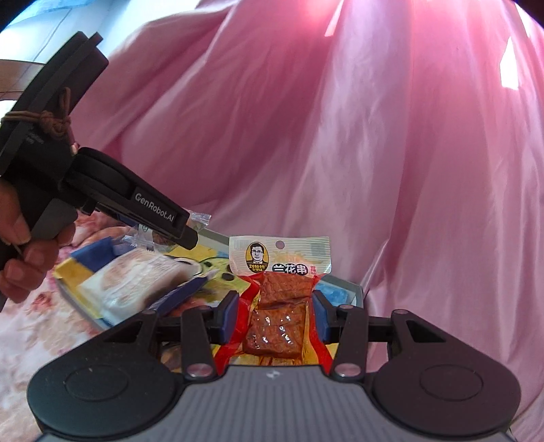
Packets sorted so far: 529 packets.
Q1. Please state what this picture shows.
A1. The picture shows a black gripper at an open box of packaged goods, with pink fabric draped in the background.

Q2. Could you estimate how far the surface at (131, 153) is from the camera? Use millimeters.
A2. About 361 mm

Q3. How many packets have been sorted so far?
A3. So far, 529 packets have been sorted.

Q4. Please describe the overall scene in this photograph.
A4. A black gripper is positioned in front of an open box holding several packaged items, with a red-edged packet of brown food between its jaws. Pink fabric hangs behind the box, and a hand grips a black handle-like device at the left. A pale patterned surface is visible on the left side.

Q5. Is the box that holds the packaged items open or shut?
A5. Open

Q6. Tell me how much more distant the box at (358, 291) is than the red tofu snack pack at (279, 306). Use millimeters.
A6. About 217 mm

